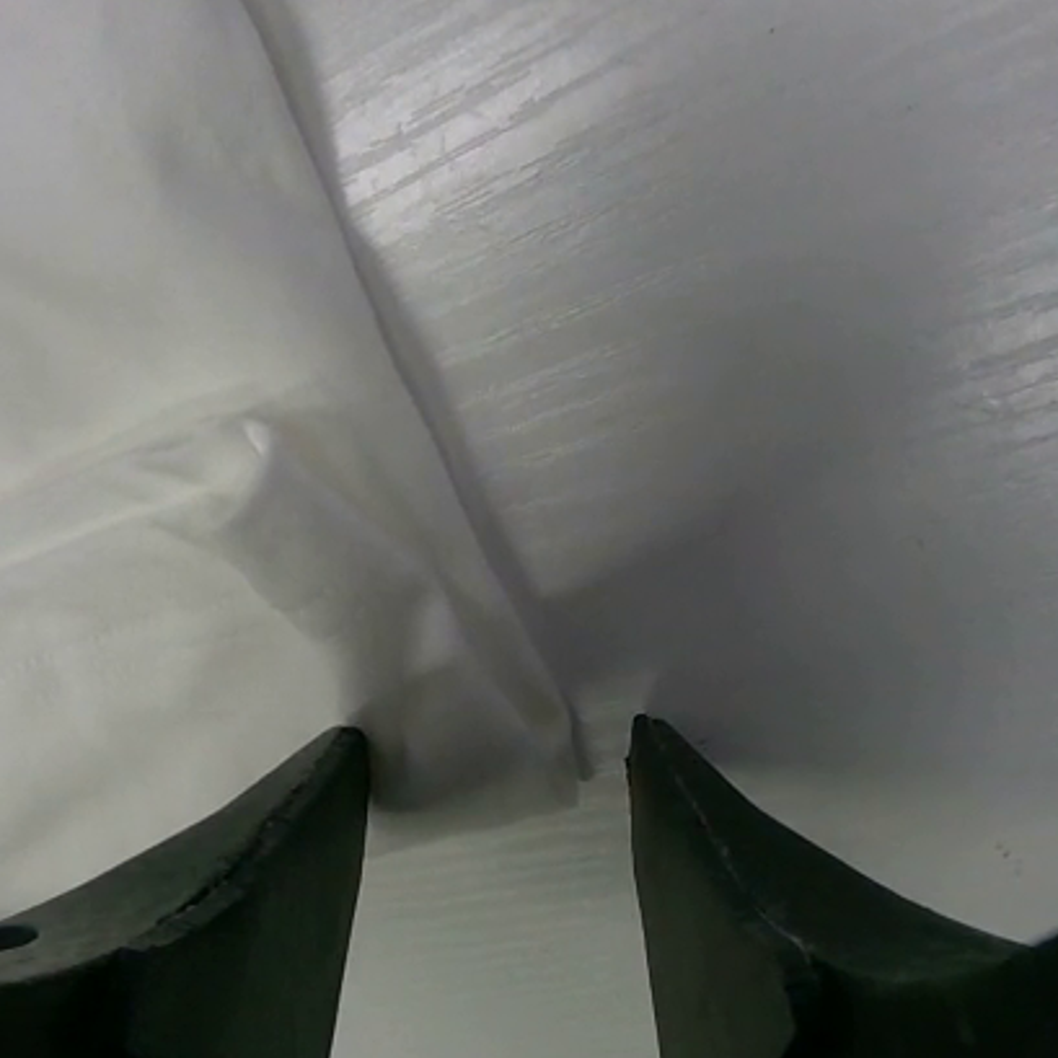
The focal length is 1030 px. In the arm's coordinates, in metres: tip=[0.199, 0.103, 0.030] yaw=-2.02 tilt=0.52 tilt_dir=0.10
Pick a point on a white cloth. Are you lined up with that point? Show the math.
White cloth: pixel (81, 516)
Going straight down, the gripper lands at: (509, 727)
Error right in the picture ≈ -0.064 m
Error up in the picture ≈ 0.030 m
Picture right, in the arm's axes = (cos(yaw), sin(yaw)) = (cos(-2.02), sin(-2.02)) = (-0.434, -0.901)
Picture up, in the arm's axes = (-sin(yaw), cos(yaw)) = (0.901, -0.434)
Move = error right · picture right + error up · picture up = -0.064 · (-0.434, -0.901) + 0.030 · (0.901, -0.434) = (0.055, 0.045) m
Goal = tip + move = (0.199, 0.103) + (0.055, 0.045) = (0.254, 0.148) m
Length of the move = √(0.055² + 0.045²) = 0.071 m
Lined up (within 0.02 m)? 0.071 ≥ 0.02, so no
